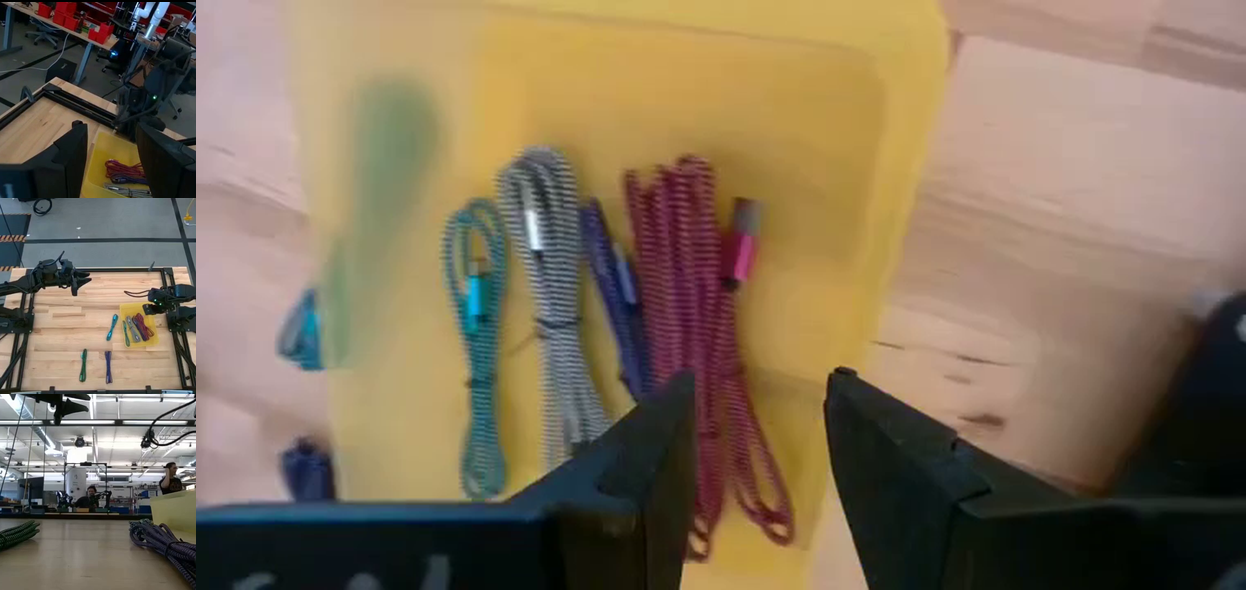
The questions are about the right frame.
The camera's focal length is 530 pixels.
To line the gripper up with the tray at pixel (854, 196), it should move 1.5 inches right and 1.0 inches up.
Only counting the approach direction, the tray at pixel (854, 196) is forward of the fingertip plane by 3.5 inches.
